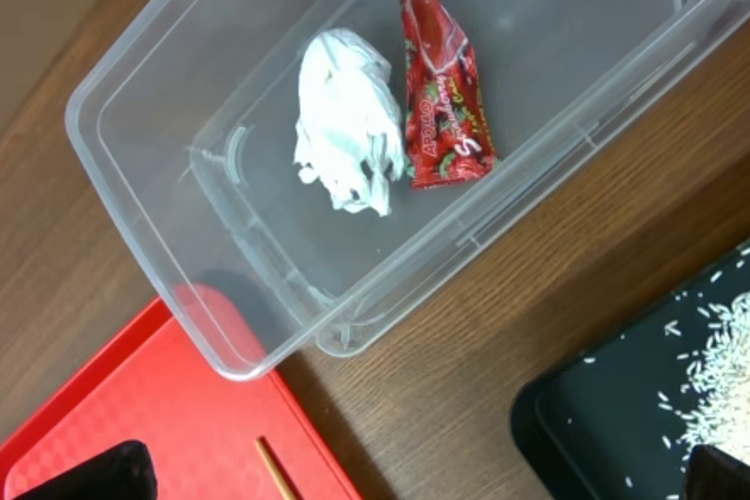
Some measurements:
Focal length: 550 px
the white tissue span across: 2.4 inches
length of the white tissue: 4.1 inches
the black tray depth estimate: 12.0 inches
